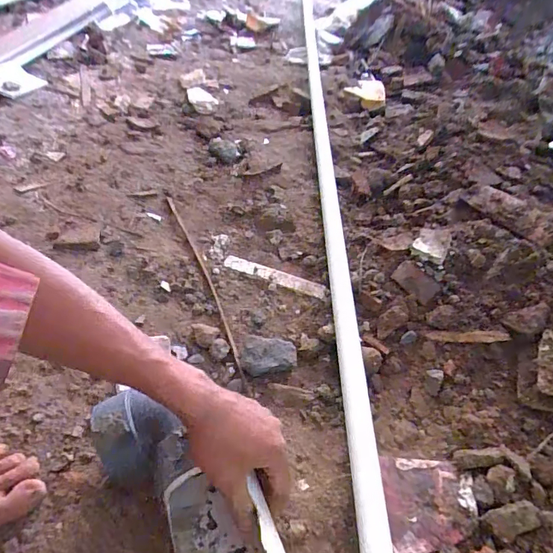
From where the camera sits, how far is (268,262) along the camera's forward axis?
0.756 metres

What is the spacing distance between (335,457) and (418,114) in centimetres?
95.9

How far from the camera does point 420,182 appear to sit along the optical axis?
0.857 metres

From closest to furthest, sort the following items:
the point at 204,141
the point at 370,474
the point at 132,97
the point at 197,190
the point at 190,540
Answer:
the point at 190,540 < the point at 370,474 < the point at 197,190 < the point at 204,141 < the point at 132,97

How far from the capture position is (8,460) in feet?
1.586

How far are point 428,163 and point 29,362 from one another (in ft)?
2.574

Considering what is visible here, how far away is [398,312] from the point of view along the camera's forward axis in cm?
65.0

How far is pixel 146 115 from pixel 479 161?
760mm

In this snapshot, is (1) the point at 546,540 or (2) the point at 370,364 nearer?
(1) the point at 546,540

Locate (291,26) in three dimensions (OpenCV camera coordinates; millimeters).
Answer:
(55, -889, 1579)

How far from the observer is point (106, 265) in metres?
0.725

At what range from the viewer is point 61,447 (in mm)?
512

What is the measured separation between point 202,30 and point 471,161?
105.3 cm

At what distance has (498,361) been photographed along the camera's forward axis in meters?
0.571

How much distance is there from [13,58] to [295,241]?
3.367 ft

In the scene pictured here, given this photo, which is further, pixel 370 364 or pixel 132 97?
pixel 132 97

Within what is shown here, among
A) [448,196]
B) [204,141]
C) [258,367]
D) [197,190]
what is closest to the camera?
[258,367]

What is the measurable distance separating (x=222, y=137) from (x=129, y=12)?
2.641ft

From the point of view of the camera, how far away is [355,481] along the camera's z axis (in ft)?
1.682

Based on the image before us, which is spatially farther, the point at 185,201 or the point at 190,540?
the point at 185,201

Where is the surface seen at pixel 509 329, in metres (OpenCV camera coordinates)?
(0.309, 0.070, 0.589)

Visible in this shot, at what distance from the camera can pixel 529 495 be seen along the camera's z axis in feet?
1.555

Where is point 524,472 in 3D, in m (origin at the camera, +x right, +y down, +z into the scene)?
(0.273, 0.216, 0.489)
